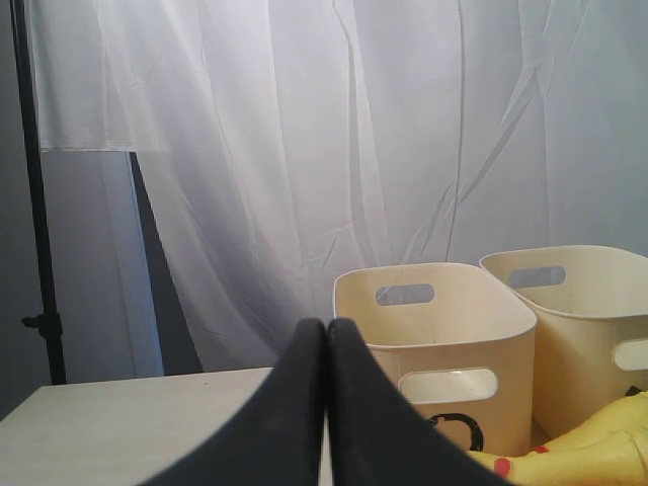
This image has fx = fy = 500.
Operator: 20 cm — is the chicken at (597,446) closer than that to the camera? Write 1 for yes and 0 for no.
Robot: 0
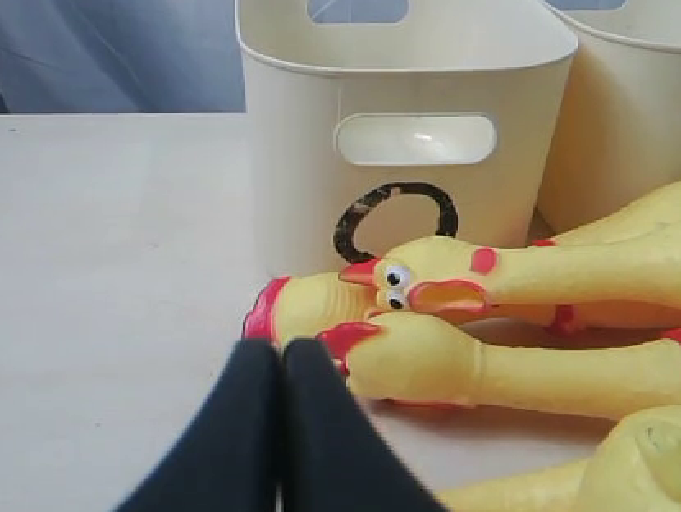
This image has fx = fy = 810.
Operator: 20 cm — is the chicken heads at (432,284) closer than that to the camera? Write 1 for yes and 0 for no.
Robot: 0
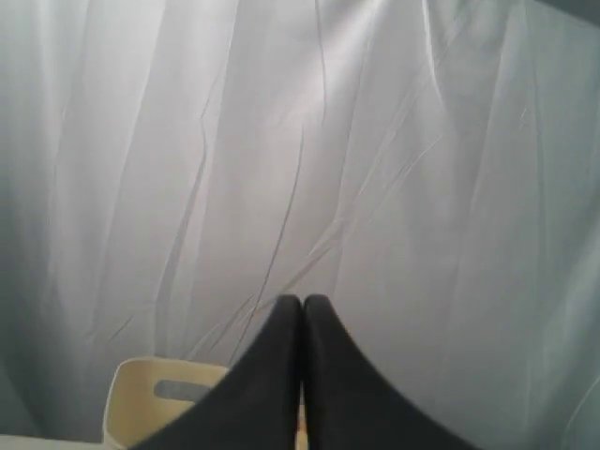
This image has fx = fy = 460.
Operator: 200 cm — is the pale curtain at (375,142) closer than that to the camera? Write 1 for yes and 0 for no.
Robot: 1
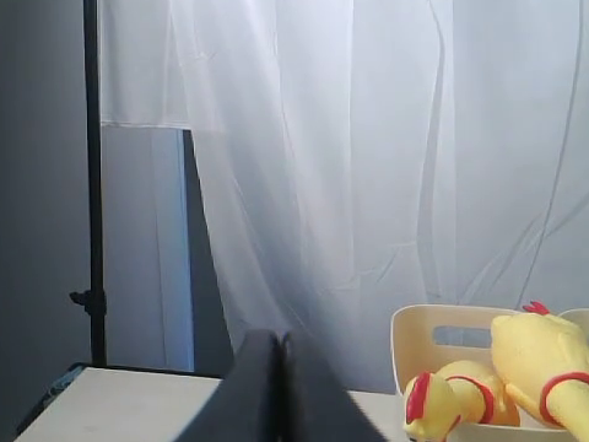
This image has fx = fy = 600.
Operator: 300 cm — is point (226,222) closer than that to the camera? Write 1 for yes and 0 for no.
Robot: 1
